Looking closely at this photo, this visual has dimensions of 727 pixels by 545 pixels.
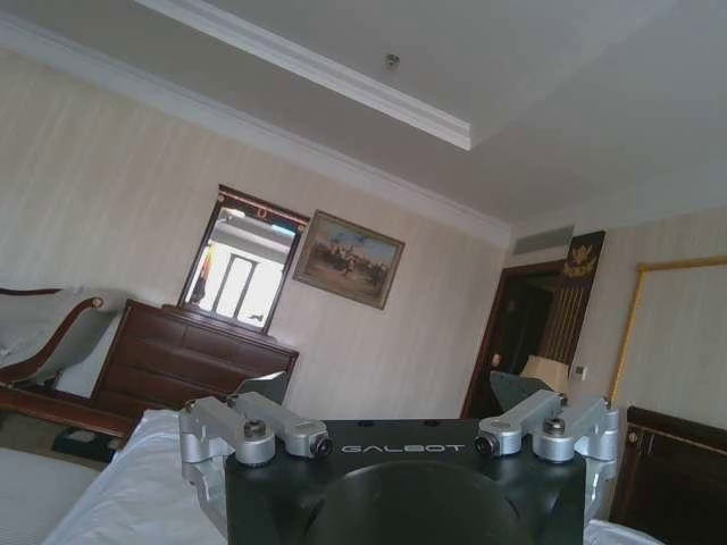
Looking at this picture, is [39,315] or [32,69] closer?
[39,315]

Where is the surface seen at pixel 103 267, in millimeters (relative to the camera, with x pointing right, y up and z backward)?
(-1886, 84, -3195)

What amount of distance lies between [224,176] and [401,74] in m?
1.608

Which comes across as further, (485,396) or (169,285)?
(485,396)

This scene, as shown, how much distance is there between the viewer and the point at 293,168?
11.771 ft

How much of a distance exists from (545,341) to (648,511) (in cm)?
125.8

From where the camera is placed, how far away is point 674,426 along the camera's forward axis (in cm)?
198.6

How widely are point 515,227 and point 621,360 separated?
181.4 centimetres

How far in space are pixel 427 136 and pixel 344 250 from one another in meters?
1.156

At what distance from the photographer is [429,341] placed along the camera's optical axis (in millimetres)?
3793

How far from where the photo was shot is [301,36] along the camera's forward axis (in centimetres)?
249.1

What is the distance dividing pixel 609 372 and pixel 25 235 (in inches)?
151.69

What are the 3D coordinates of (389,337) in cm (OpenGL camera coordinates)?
(18.3, -48.4, -370.5)

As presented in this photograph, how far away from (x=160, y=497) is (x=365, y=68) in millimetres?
2414

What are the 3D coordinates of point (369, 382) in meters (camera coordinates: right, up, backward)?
(0.023, -0.835, -3.641)

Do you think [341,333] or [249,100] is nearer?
[249,100]

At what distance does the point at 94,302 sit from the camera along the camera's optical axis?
2516 millimetres

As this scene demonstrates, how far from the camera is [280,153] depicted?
3.563 metres

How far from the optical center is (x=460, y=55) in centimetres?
228.0

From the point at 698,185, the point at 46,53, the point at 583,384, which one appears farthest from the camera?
the point at 46,53

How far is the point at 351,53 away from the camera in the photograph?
252.2 centimetres

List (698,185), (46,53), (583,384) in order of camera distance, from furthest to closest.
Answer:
(46,53) → (583,384) → (698,185)

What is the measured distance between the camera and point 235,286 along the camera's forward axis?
133.43 inches
